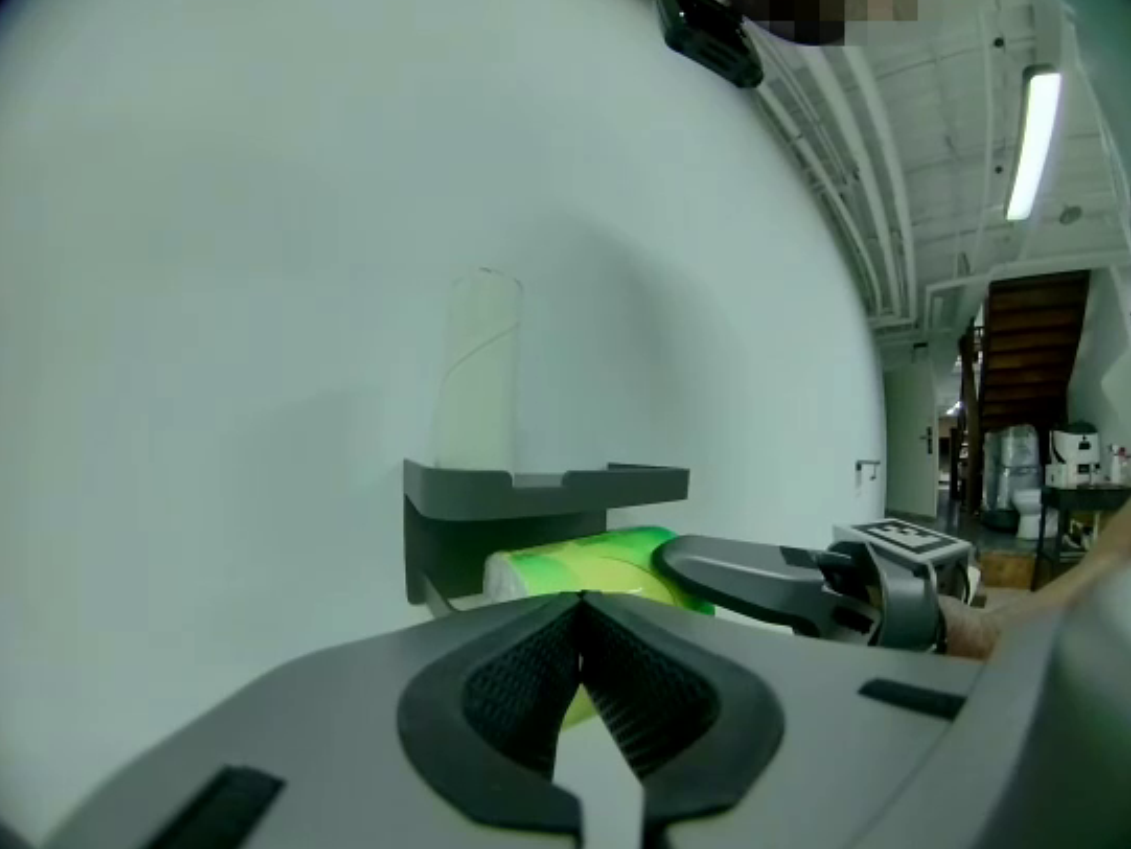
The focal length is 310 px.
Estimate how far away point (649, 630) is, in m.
0.072
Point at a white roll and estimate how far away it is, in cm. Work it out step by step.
Pixel: (479, 392)
Endpoints: (444, 367), (517, 370)
Apparent size = sqrt((517 - 444)**2 + (370 - 367)**2) = 73 px
True size ~ 3.4 cm
Depth = focal length * true size / apparent size = 310 * 3.4 / 73 = 14.4 cm
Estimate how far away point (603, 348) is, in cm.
28.1
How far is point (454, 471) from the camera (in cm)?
11.8
